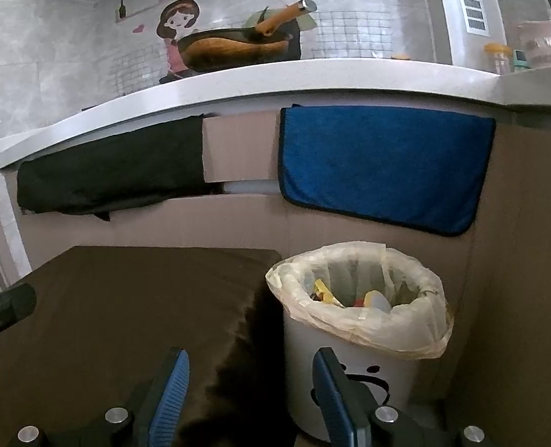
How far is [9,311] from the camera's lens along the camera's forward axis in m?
0.115

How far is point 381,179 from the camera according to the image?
513mm

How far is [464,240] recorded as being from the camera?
50.7 centimetres

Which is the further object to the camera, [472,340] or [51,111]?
[51,111]

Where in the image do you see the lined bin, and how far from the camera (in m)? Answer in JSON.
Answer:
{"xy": [358, 326], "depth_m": 0.334}

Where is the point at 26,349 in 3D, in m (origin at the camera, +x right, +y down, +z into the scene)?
(-0.366, 0.170, 0.319)

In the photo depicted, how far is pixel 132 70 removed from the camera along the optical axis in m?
1.126

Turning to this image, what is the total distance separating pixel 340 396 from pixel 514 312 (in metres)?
0.485

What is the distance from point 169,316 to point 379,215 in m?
0.388

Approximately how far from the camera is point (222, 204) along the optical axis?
610 millimetres

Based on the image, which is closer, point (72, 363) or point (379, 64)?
point (72, 363)

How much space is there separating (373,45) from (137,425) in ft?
3.755

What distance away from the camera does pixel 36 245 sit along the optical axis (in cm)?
81.7

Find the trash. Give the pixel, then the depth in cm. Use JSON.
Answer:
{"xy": [353, 295], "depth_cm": 54.0}

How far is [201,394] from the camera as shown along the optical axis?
27.4 cm

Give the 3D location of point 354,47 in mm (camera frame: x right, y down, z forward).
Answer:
(276, -614, 927)

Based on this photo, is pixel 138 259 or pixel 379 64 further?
pixel 138 259

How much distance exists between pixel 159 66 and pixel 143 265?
0.924 meters

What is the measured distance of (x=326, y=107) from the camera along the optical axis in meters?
0.498
